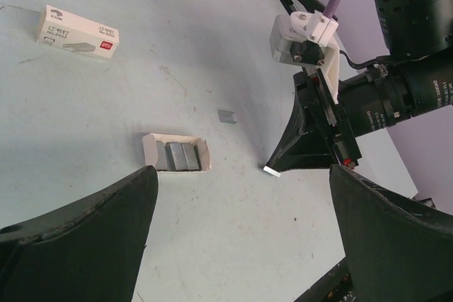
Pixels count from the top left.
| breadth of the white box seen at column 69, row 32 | 2.9 cm |
